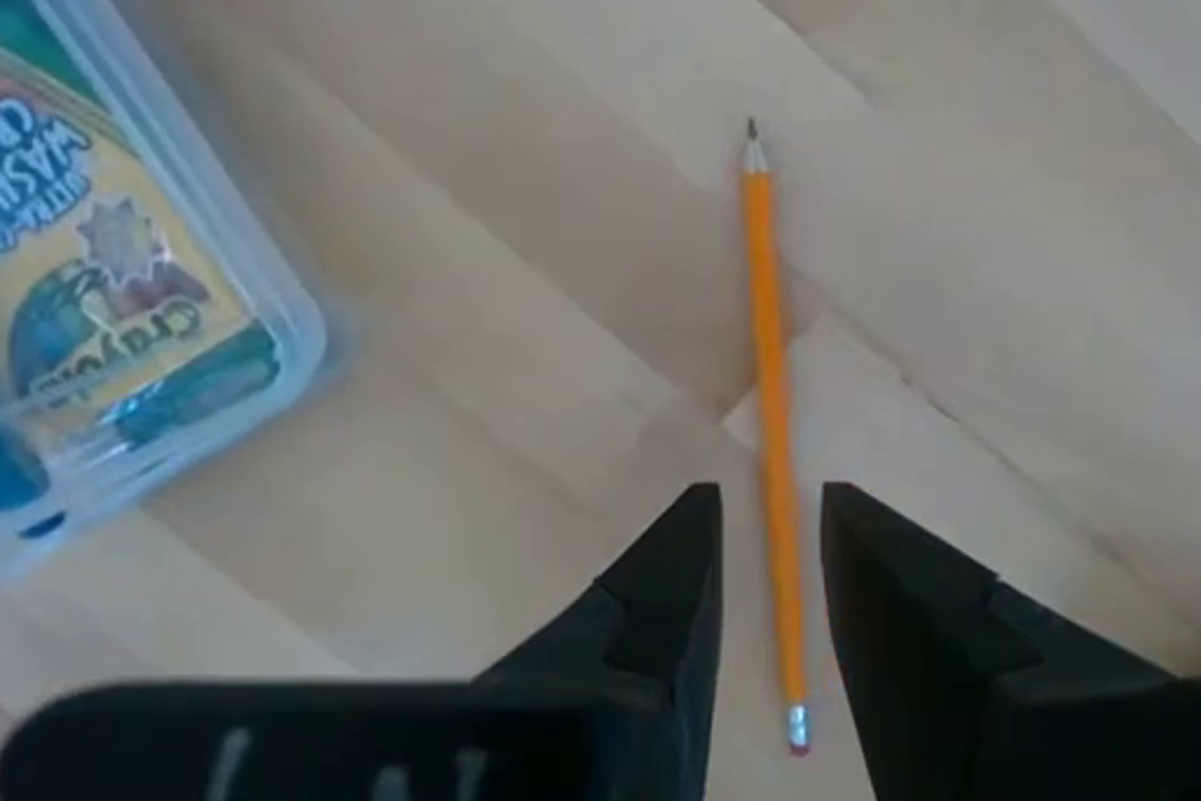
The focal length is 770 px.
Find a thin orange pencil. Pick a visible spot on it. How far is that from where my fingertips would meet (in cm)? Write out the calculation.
Where the fingertips would meet: pixel (778, 517), depth ≈ 10.9 cm
Thin orange pencil: pixel (769, 408), depth ≈ 22.0 cm
Forward = object depth − fingertip depth = 22.0 − 10.9 = 11.1 cm
Right of the fingertips ≈ 0.8 cm
Down from the fingertips ≈ -1.2 cm
Distance = √(forward² + right² + down²) = √(11.1² + 0.8² + (-1.2)²) = 11.2 cm
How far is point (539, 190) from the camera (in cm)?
21.3
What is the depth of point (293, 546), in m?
0.24
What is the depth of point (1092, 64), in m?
0.20
